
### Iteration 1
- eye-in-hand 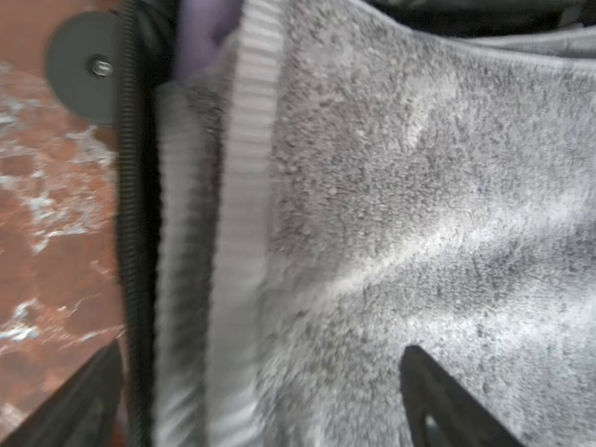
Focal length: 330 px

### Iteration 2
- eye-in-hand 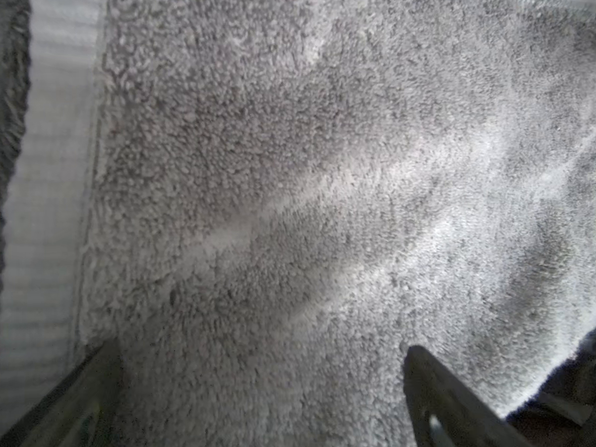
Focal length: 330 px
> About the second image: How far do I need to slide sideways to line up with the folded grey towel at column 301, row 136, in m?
right: 0.014 m
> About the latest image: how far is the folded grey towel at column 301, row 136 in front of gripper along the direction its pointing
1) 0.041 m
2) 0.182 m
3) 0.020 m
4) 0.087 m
1) 0.041 m
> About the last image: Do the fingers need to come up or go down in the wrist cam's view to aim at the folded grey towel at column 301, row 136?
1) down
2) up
2) up
